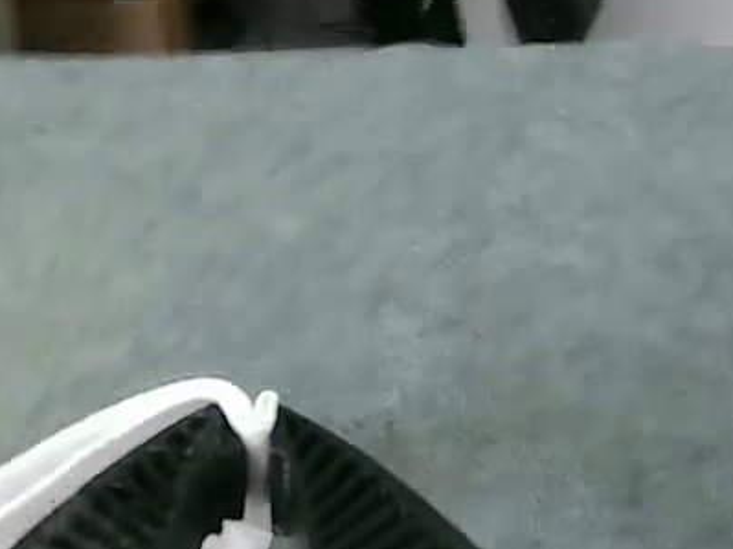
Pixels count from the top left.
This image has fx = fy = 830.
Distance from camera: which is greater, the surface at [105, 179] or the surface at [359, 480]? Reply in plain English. The surface at [105, 179] is further.
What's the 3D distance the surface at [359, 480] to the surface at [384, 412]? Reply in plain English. Roughly 22.3cm.
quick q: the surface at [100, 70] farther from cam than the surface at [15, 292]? yes
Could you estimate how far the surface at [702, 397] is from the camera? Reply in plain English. Looks like 33.9cm.
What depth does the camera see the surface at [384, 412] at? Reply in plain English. It's 33.5cm away.
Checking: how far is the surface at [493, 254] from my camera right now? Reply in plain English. It's 37.3cm away.
